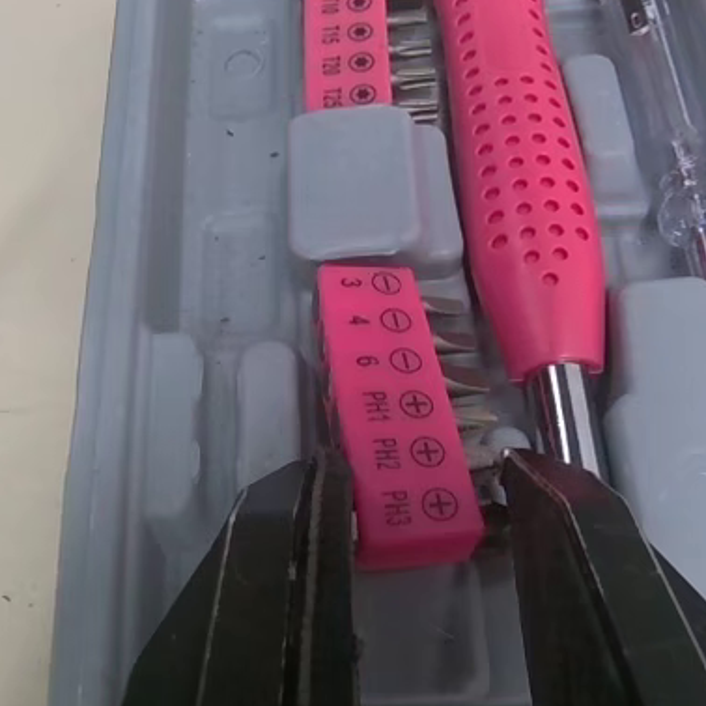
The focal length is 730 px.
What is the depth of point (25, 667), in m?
0.112
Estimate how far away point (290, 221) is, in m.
0.121
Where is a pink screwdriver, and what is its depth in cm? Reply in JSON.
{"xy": [529, 217], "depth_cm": 11.5}
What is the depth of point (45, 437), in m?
0.127
